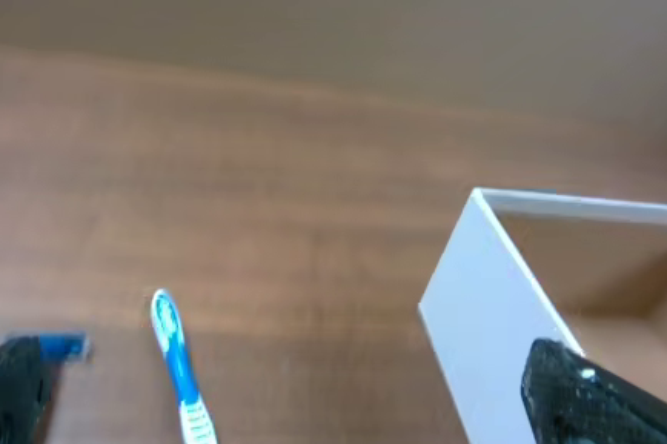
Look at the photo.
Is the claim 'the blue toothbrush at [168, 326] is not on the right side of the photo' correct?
yes
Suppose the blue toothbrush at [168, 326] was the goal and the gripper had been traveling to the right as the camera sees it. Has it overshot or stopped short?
overshot
